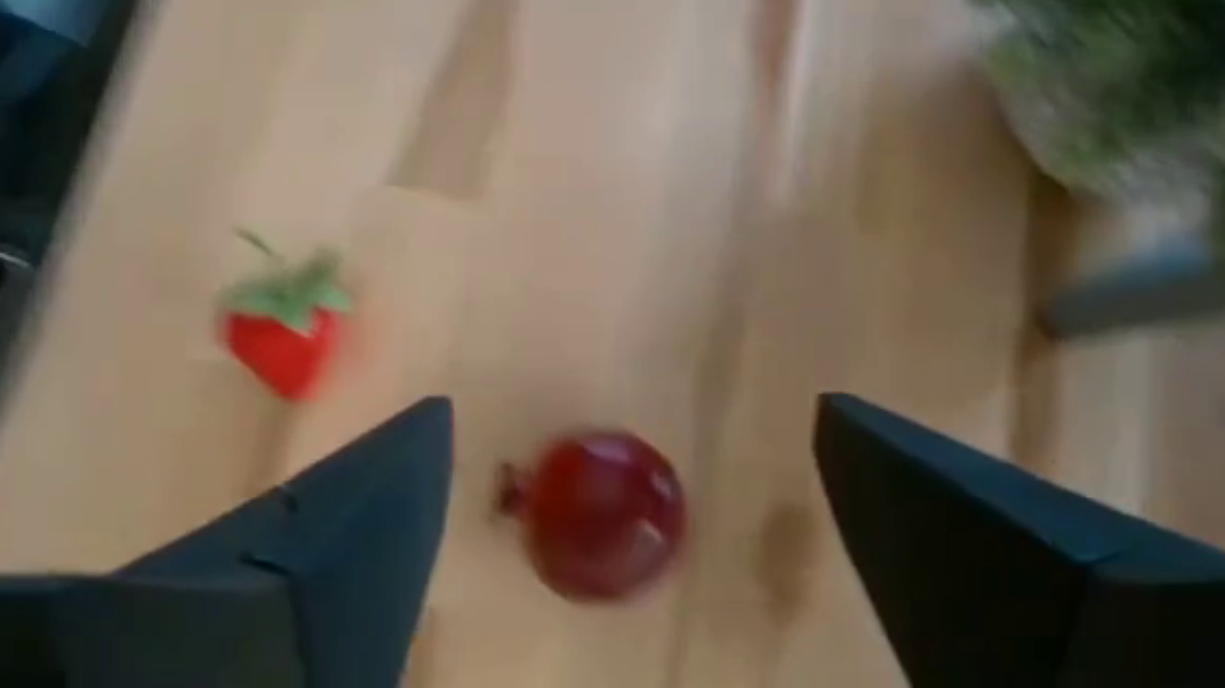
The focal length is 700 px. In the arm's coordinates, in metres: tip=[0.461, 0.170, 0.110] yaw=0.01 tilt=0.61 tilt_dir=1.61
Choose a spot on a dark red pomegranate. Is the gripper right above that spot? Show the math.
Dark red pomegranate: pixel (600, 516)
Going straight down, the gripper lands at: (628, 443)
Offset right in the image ≈ -0.007 m
Offset up in the image ≈ -0.018 m
Image right, in the arm's axes = (cos(yaw), sin(yaw)) = (cos(0.01), sin(0.01)) = (1.000, 0.010)
Image up, in the arm's axes = (-sin(yaw), cos(yaw)) = (-0.010, 1.000)
Move = offset right × image right + offset up × image up = -0.007 × (1.000, 0.010) + (-0.018) × (-0.010, 1.000) = (-0.007, -0.018) m
Goal = tip + move = (0.461, 0.170) + (-0.007, -0.018) = (0.454, 0.152) m
Distance to move = √((-0.007)² + (-0.018)²) = 0.019 m
Lined up (within 0.02 m)? 0.019 < 0.02, so yes
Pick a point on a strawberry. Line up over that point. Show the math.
Strawberry: pixel (280, 334)
Going straight down, the gripper lands at: (628, 443)
Offset right in the image ≈ -0.097 m
Offset up in the image ≈ 0.030 m
Image right, in the arm's axes = (cos(yaw), sin(yaw)) = (cos(0.01), sin(0.01)) = (1.000, 0.010)
Image up, in the arm's axes = (-sin(yaw), cos(yaw)) = (-0.010, 1.000)
Move = offset right × image right + offset up × image up = -0.097 × (1.000, 0.010) + 0.030 × (-0.010, 1.000) = (-0.097, 0.029) m
Goal = tip + move = (0.461, 0.170) + (-0.097, 0.029) = (0.364, 0.199) m
Distance to move = √((-0.097)² + 0.029²) = 0.101 m
Lined up to begin with (within 0.02 m)? 0.101 ≥ 0.02, so no
